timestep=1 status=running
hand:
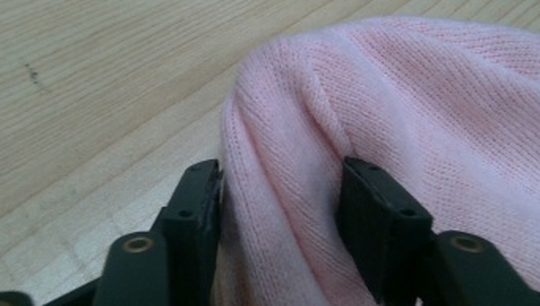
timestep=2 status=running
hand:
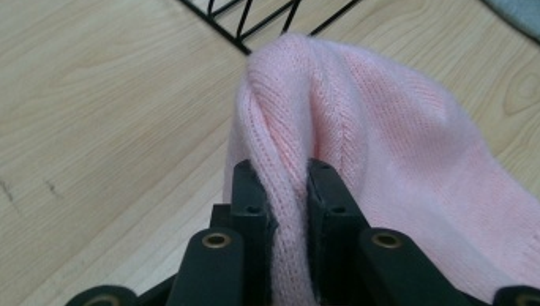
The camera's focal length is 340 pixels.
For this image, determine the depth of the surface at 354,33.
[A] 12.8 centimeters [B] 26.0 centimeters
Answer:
[B] 26.0 centimeters
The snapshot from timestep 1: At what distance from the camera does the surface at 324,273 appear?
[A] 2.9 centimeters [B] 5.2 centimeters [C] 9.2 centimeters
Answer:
[C] 9.2 centimeters
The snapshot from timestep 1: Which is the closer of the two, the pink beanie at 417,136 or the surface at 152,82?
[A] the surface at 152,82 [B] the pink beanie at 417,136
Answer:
[B] the pink beanie at 417,136
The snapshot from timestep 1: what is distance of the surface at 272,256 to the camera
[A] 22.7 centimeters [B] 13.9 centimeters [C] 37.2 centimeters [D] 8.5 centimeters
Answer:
[D] 8.5 centimeters
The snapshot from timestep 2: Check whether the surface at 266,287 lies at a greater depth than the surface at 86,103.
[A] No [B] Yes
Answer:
[A] No
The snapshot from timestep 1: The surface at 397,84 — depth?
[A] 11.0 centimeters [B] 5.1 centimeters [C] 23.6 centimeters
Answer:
[A] 11.0 centimeters
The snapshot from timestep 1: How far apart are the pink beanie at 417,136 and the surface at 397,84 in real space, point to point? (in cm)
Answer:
1.7 centimeters
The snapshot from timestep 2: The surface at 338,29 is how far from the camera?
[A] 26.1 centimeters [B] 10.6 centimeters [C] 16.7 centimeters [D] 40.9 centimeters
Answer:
[A] 26.1 centimeters
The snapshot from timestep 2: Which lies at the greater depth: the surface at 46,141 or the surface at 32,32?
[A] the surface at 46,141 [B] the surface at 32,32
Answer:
[B] the surface at 32,32
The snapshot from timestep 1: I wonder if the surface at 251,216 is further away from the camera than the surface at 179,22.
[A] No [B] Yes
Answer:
[A] No
